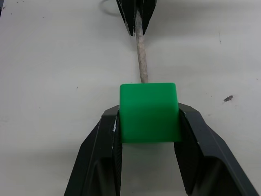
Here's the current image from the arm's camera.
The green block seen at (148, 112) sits 7 centimeters from the camera.
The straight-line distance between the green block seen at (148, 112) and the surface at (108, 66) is 5 centimeters.
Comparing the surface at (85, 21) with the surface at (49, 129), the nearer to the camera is the surface at (49, 129).
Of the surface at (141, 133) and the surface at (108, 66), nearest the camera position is the surface at (141, 133).
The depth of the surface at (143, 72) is 10 centimeters.
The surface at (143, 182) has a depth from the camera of 8 centimeters.
